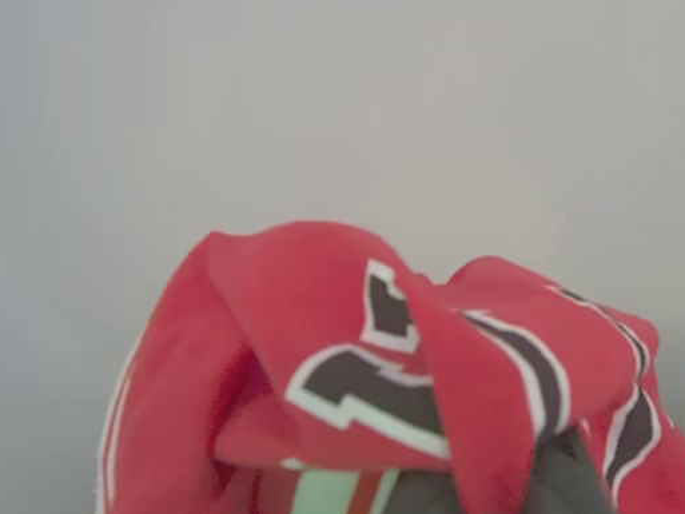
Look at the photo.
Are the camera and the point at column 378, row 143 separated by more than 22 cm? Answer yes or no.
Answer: Yes
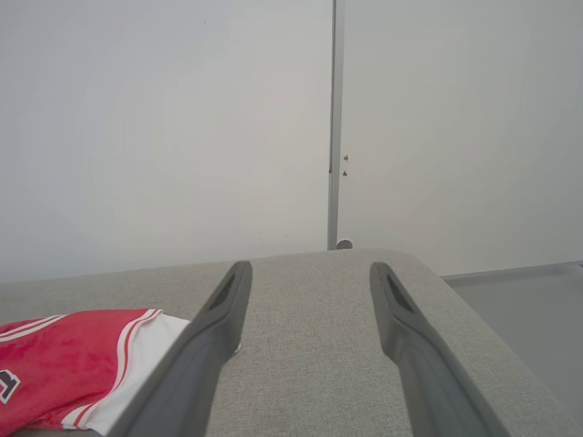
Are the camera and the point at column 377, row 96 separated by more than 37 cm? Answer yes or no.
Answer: Yes
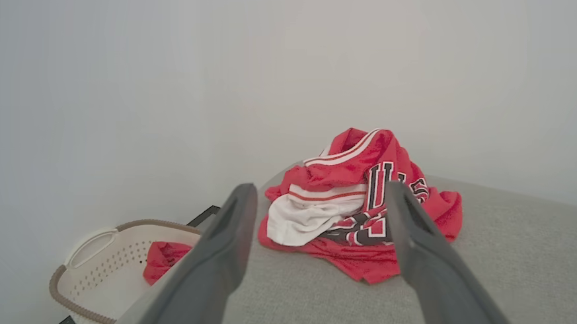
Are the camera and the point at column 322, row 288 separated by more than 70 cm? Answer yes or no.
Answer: No
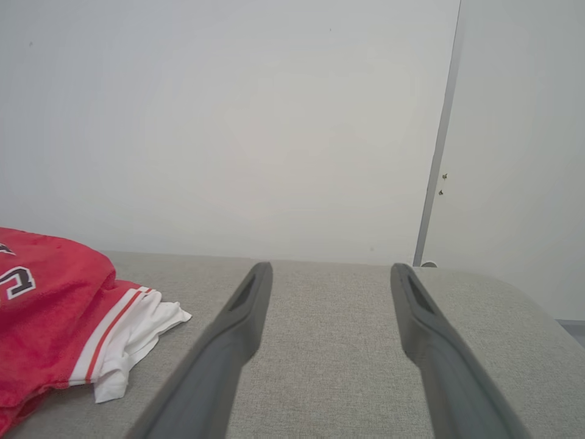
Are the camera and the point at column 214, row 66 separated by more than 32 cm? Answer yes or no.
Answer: Yes
